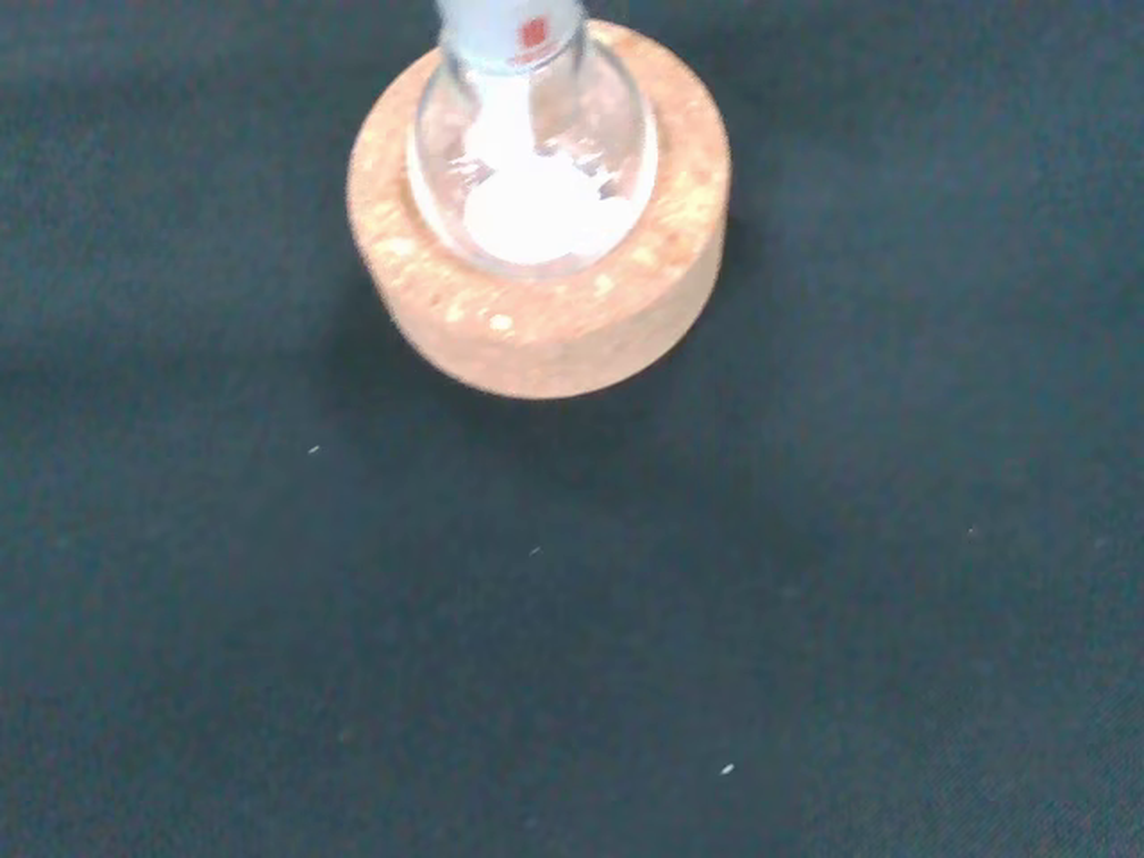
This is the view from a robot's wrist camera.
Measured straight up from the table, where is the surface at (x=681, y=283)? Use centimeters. ~2.5 cm.
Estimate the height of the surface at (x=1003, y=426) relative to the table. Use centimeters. ~0.0 cm.
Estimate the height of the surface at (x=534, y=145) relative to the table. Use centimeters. ~4.9 cm.
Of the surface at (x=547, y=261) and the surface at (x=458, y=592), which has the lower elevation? The surface at (x=458, y=592).
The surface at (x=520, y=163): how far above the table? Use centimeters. ~4.6 cm.
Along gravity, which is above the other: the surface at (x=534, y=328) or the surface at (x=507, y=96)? The surface at (x=507, y=96).
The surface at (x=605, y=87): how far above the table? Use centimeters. ~5.0 cm.
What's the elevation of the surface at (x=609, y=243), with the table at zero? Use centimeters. ~3.2 cm.
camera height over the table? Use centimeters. ~21.5 cm.
